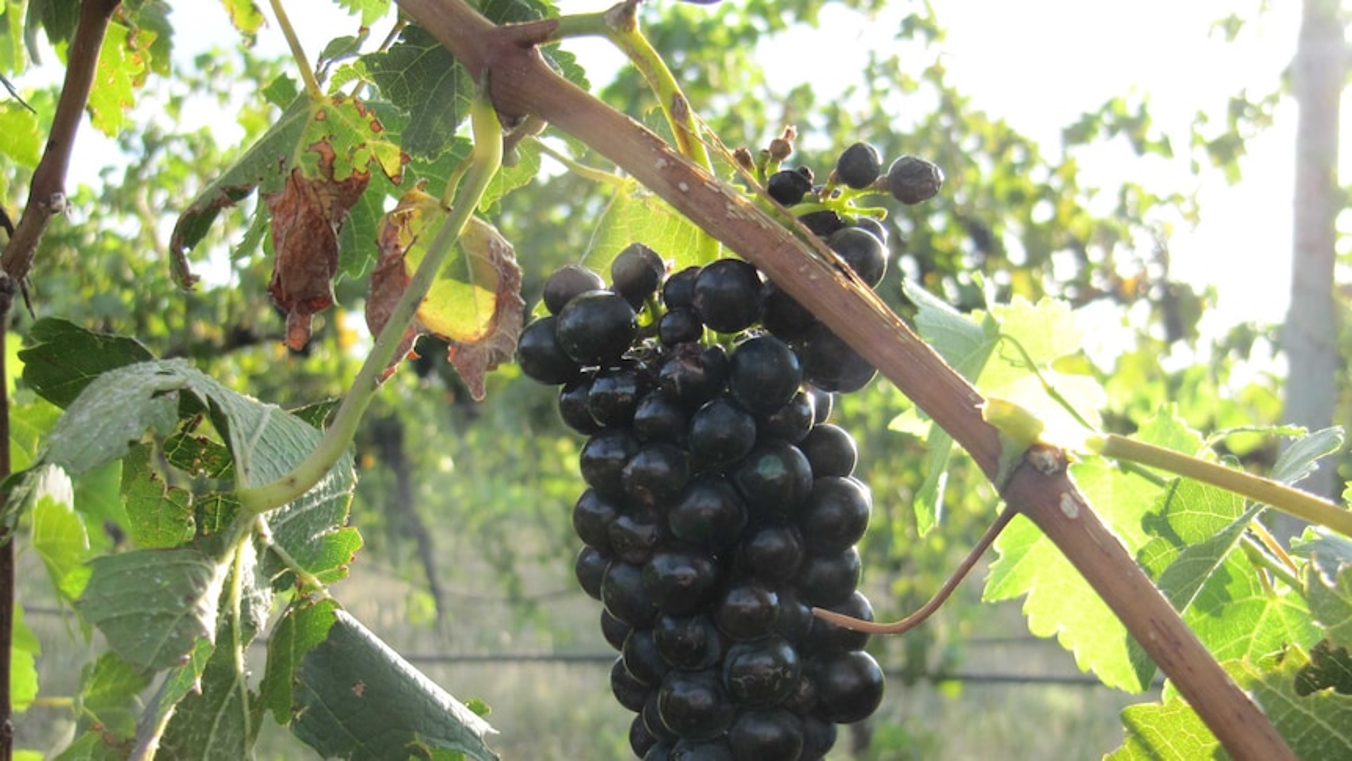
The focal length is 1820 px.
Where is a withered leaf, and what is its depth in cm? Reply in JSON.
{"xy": [455, 291], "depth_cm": 37.3}
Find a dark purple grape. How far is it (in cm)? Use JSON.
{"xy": [596, 327], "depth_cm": 32.8}
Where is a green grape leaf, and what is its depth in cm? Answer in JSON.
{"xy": [1070, 589], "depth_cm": 41.8}
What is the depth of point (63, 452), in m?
0.292
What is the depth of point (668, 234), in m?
0.384
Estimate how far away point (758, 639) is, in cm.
32.4
